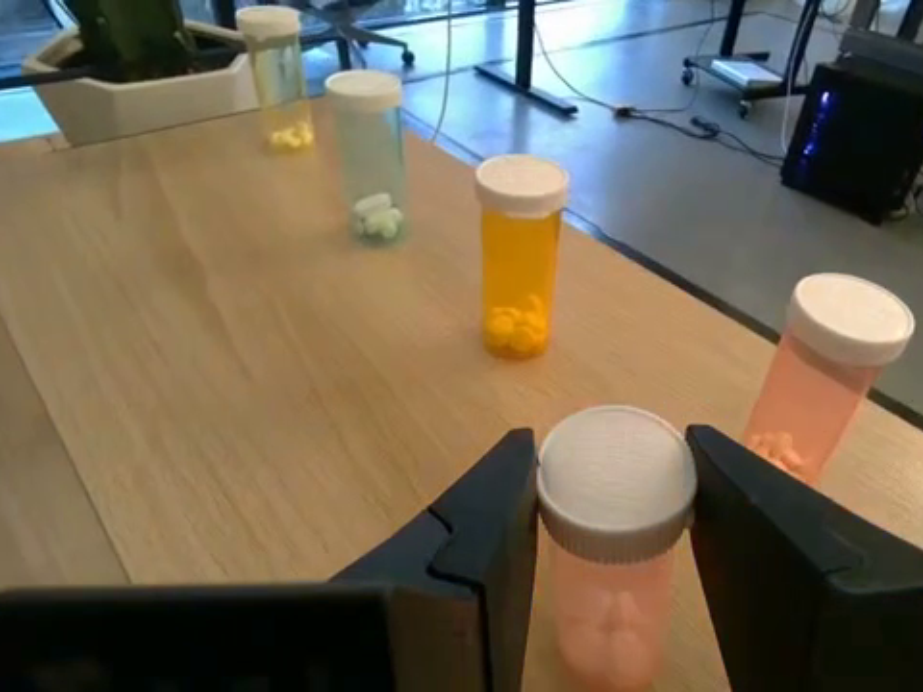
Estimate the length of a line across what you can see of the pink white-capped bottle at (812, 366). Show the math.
Physical size ≈ 2.2 cm
Endpoints: (778, 346), (865, 397)
Size in the image = √((865 − 778)² + (397 − 346)²) = 101 px
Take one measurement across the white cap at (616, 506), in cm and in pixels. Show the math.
Physical size ≈ 2.5 cm
Endpoints: (616, 406), (616, 562)
Size in the image = 562 − 406 = 156 px
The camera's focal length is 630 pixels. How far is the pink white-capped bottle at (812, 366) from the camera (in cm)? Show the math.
Distance = focal length × physical size ÷ size in the image = 630 × 2.2 ÷ 101 = 13.7 cm
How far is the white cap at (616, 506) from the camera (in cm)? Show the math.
Distance = focal length × physical size ÷ size in the image = 630 × 2.5 ÷ 156 = 10.1 cm
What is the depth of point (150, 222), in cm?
25.3
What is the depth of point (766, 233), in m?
2.322
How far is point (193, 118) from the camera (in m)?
0.417
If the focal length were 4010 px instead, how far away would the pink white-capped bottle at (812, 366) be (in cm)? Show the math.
Distance = focal length × physical size ÷ size in the image = 4010 × 2.2 ÷ 101 = 87.3 cm
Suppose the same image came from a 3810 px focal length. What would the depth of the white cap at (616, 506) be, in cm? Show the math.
Distance = focal length × physical size ÷ size in the image = 3810 × 2.5 ÷ 156 = 61.1 cm
